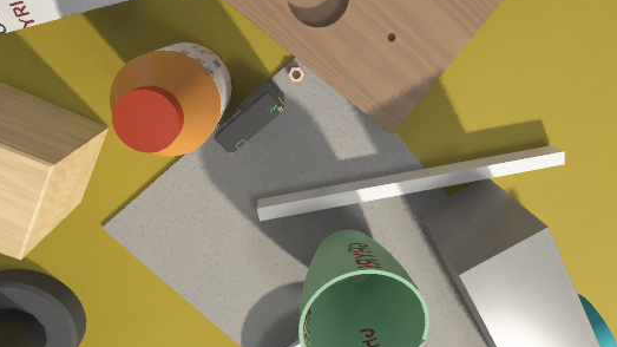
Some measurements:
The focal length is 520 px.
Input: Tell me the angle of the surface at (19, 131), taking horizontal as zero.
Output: 90 degrees.
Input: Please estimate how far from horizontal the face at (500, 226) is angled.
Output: 90 degrees.
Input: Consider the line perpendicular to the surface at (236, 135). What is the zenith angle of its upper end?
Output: 0 degrees.
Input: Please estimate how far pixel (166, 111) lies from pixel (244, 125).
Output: 8.1 cm.
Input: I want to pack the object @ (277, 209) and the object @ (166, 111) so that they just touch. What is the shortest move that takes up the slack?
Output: 7.0 cm.
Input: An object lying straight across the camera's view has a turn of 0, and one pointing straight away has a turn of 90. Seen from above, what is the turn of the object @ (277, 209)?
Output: 10 degrees.
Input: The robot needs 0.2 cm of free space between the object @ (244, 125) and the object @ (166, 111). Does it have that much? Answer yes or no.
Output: Yes.
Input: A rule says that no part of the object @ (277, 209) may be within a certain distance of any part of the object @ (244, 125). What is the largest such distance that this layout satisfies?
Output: 5.3 cm.
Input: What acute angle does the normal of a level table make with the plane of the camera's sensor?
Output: 72 degrees.
